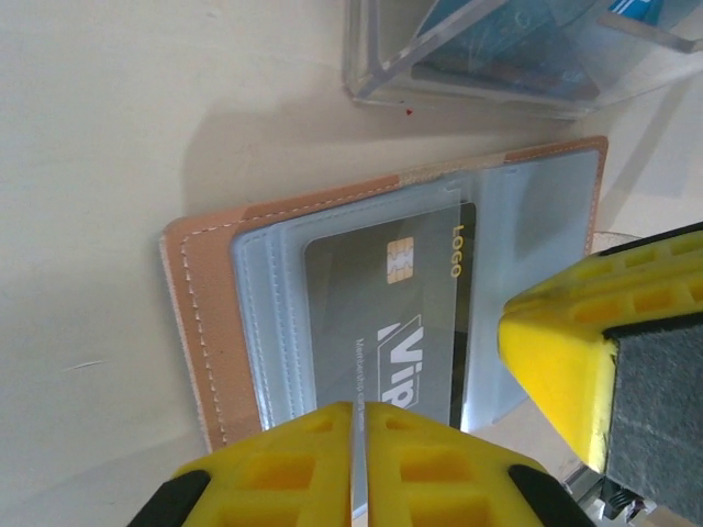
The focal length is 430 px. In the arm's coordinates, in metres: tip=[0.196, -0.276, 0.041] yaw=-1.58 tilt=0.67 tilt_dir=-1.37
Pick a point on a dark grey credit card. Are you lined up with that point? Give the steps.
Dark grey credit card: pixel (386, 318)
Going straight down, the gripper lands at: (321, 391)
Gap right in the picture ≈ 0.020 m
Gap up in the picture ≈ 0.013 m
Picture right, in the arm's axes = (cos(yaw), sin(yaw)) = (cos(-1.58), sin(-1.58)) = (-0.009, -1.000)
Picture up, in the arm's axes = (-sin(yaw), cos(yaw)) = (1.000, -0.009)
Move = gap right × picture right + gap up × picture up = 0.020 × (-0.009, -1.000) + 0.013 × (1.000, -0.009) = (0.013, -0.020) m
New position = tip + move = (0.196, -0.276) + (0.013, -0.020) = (0.209, -0.296) m
Length of the move = √(0.013² + (-0.020)²) = 0.024 m
Lined up (within 0.02 m)? 0.024 ≥ 0.02, so no
